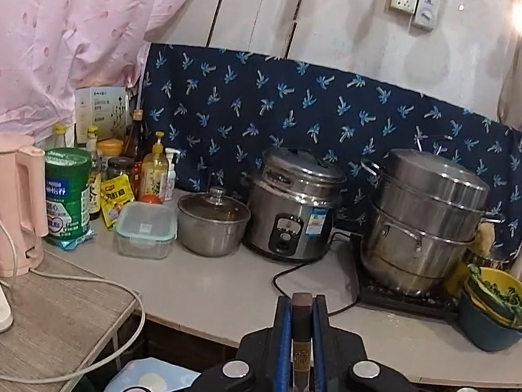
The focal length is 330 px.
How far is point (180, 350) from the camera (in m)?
0.68
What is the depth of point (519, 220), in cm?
95.3
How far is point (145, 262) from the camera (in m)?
0.69
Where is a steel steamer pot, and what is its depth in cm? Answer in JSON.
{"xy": [427, 203], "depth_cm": 69.2}
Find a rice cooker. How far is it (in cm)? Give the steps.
Location: (295, 193)
Opposite edges: (250, 194), (334, 216)
Apparent size = √((334 − 250)² + (216 − 194)²) = 87 px
Real size ≈ 22.4 cm
Distance = focal length × real size / apparent size = 330 × 22.4 / 87 = 85.0 cm
